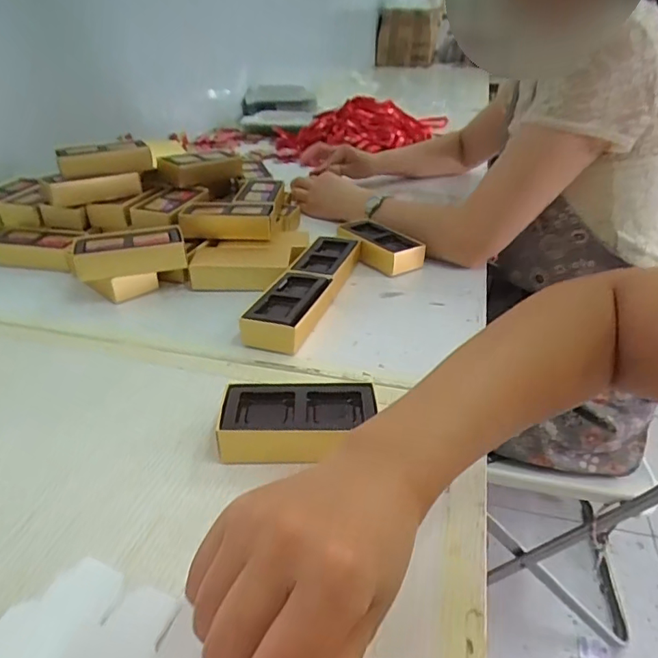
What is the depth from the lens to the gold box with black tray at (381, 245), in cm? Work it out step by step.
Edge pixels: (337, 229), (422, 266)
Real size across the line of sight ~ 11.9 cm
Size in pixels = sqrt((422 - 337)**2 + (266 - 229)**2) = 93 px
Focal length ~ 520 px
Distance = focal length * real size / size in pixels = 520 * 11.9 / 93 = 66.5 cm
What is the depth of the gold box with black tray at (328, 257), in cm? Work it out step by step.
Edge pixels: (290, 268), (358, 243)
Real size across the line of sight ~ 8.8 cm
Size in pixels = sqrt((358 - 290)**2 + (268 - 243)**2) = 72 px
Distance = focal length * real size / size in pixels = 520 * 8.8 / 72 = 63.6 cm
